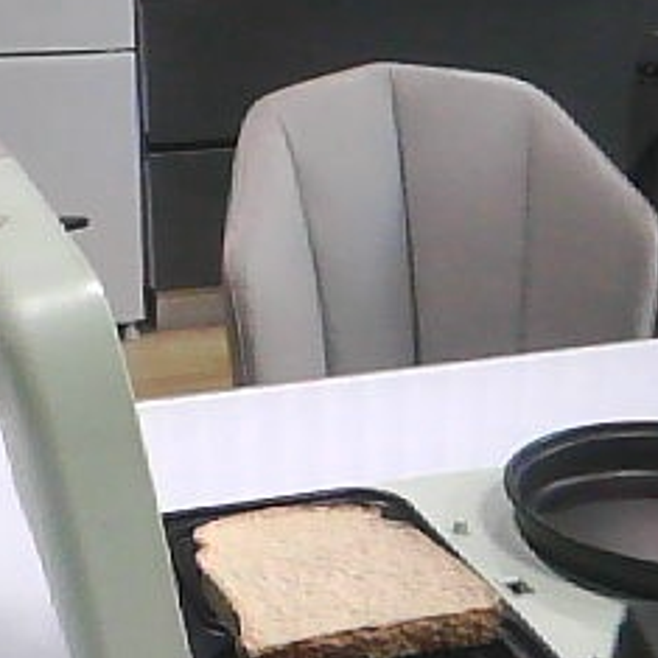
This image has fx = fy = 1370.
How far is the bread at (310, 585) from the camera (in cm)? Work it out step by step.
True span ≈ 10.6 cm
Endpoints: (211, 601), (463, 563)
Span in pixels = √((463 - 211)² + (601 - 563)²) = 255 px
Depth = focal length × true span / span in pixels = 1370 × 10.6 / 255 = 56.9 cm
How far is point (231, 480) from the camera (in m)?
0.841
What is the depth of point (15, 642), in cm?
66.5
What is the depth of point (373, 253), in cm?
150.3
